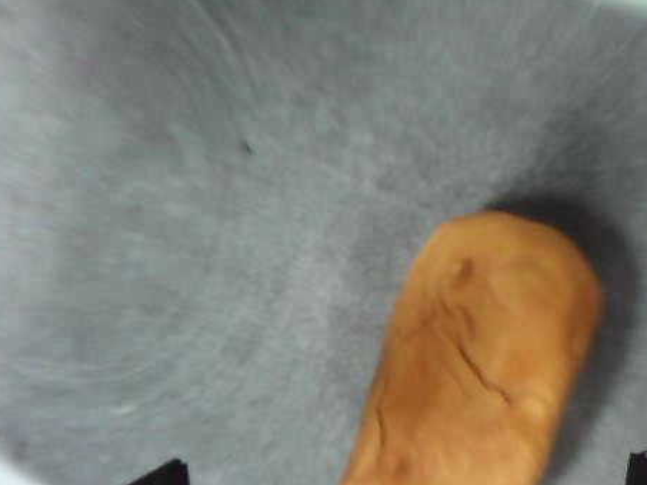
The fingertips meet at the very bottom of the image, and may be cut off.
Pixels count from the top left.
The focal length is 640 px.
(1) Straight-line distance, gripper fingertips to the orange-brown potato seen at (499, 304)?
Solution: 1.7 inches.
